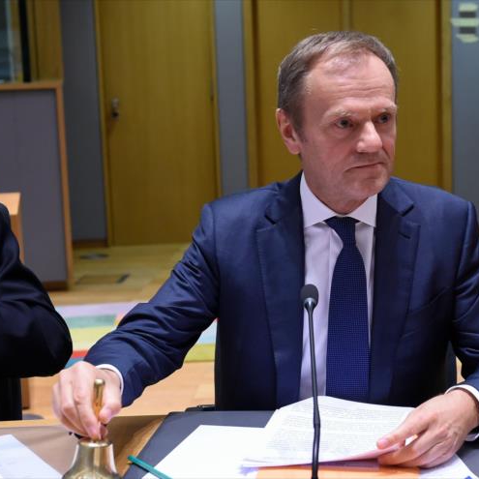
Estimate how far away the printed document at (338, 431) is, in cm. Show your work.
Endpoints: (244, 465), (413, 408)
True span ≈ 28.5 cm
Apparent span = sqrt((413 - 244)^2 + (465 - 408)^2) = 178 px
Focal length ≈ 1900 px
Distance from the camera = focal length * true span / apparent span = 1900 * 28.5 / 178 = 304.2 cm
